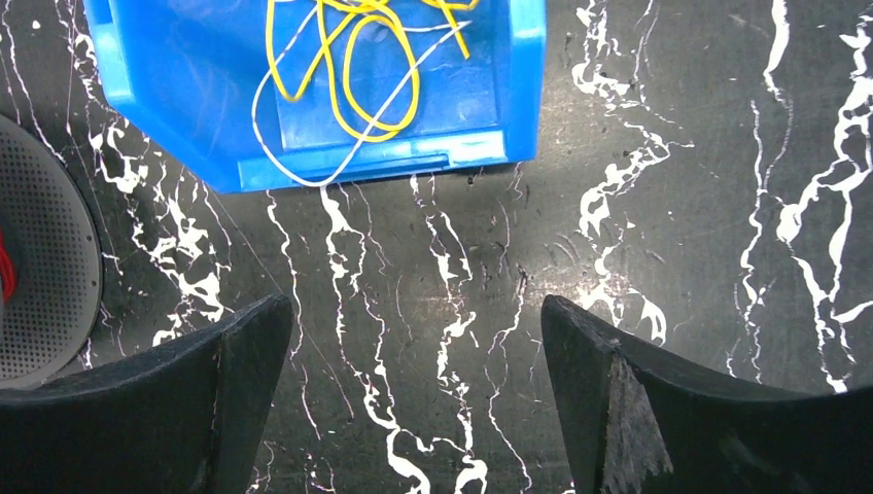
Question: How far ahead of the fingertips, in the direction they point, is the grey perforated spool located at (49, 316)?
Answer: Around 8.1 cm.

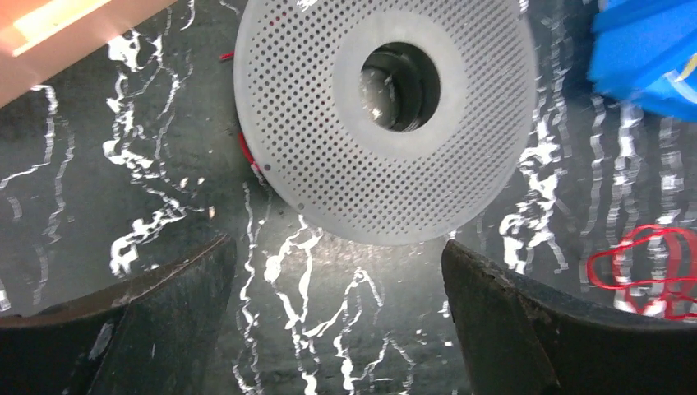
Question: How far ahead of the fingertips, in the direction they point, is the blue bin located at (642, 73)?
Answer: Around 16.6 cm.

